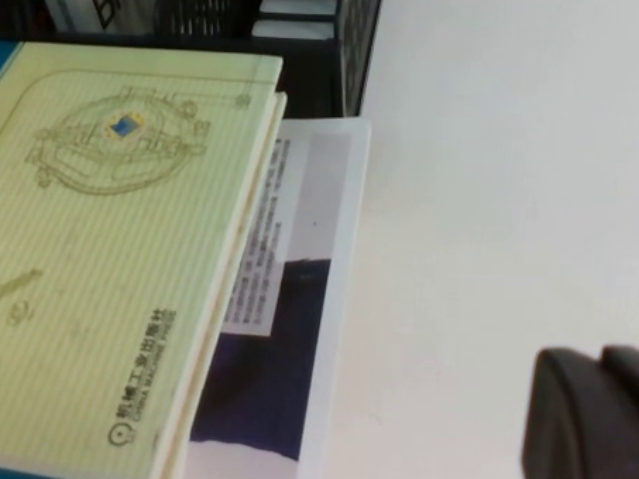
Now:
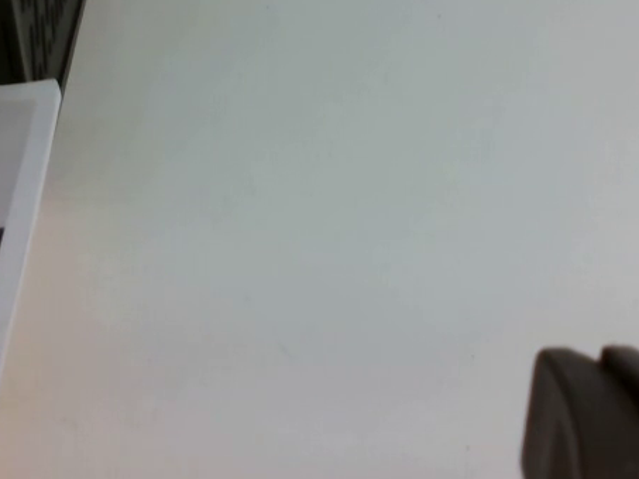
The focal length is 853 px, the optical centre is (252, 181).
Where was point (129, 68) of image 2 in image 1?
[422, 75]
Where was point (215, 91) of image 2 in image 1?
[503, 102]
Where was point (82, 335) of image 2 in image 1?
[383, 340]
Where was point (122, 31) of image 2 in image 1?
[415, 34]
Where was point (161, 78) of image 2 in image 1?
[452, 86]
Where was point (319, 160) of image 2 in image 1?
[605, 185]
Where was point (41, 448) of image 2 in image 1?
[352, 435]
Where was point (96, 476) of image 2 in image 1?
[397, 467]
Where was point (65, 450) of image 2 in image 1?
[371, 440]
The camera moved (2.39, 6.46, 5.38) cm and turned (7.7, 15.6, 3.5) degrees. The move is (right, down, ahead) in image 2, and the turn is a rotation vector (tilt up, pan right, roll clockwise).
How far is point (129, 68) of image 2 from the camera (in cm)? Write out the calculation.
Match in image 1: (422, 75)
Lens distortion: small
Corrected for the turn = (422, 75) rotated by (-7.7, -15.6, -3.5) degrees = (184, 189)
Shift in y = 189 - 68 = 121 px
Pixels from centre = 189 - 181 = 8 px
Depth = (focal length * move down - pixels from centre * move ahead) / shift = (853 * 6.46 - 8 * 5.38) / 121 = (5510.38 - 43.04) / 121 = 5467.34 / 121 = 45.2 cm
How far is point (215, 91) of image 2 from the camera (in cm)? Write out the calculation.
Match in image 1: (503, 102)
Lens distortion: small
Corrected for the turn = (503, 102) rotated by (-7.7, -15.6, -3.5) degrees = (262, 211)
Shift in y = 211 - 91 = 120 px
Pixels from centre = 211 - 181 = 30 px
Depth = (focal length * move down - pixels from centre * move ahead) / shift = (853 * 6.46 - 30 * 5.38) / 120 = (5510.38 - 161.4) / 120 = 5348.98 / 120 = 44.6 cm
